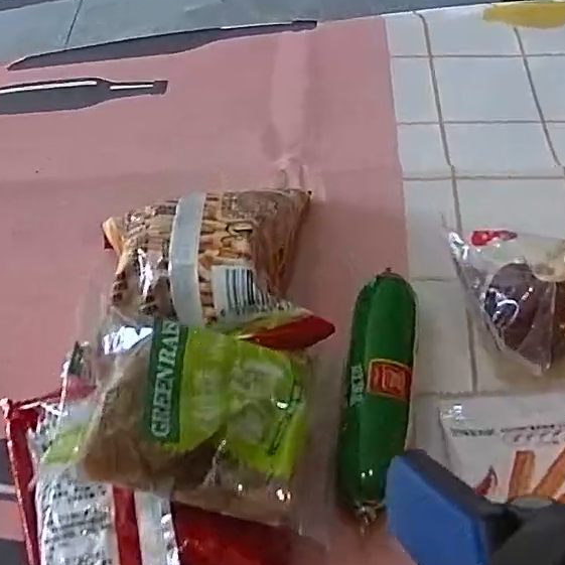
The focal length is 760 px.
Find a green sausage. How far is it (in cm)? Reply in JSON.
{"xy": [378, 396], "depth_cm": 23.0}
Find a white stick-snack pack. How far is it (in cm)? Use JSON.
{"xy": [553, 447], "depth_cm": 21.8}
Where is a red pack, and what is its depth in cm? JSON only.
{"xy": [100, 557], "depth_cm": 20.5}
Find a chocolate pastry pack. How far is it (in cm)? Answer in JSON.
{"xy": [534, 306], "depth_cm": 22.8}
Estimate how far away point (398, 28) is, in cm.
38.7
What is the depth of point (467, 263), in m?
0.25
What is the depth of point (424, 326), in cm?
26.7
